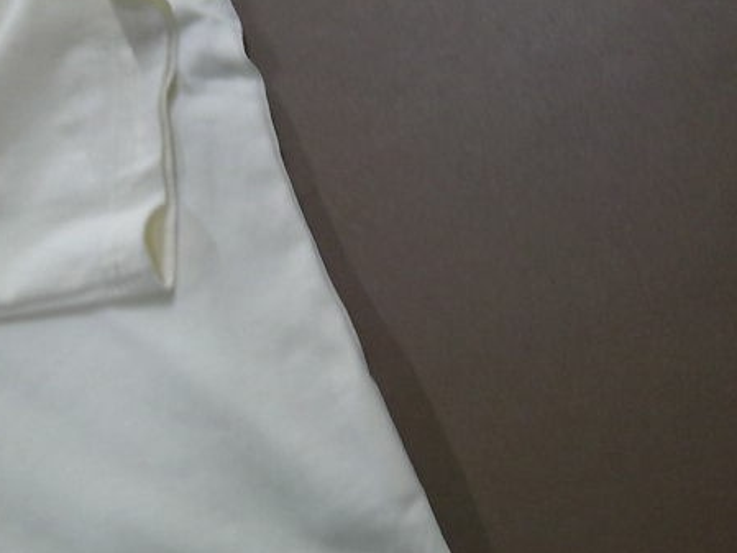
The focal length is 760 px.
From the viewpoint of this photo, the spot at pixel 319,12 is 25.1 cm away.
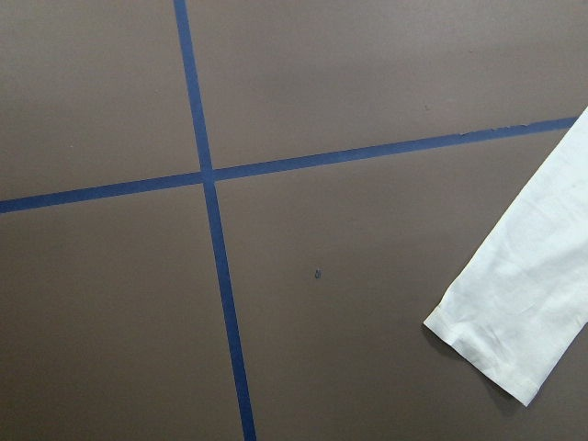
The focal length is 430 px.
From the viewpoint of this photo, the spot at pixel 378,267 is 37.6 cm away.
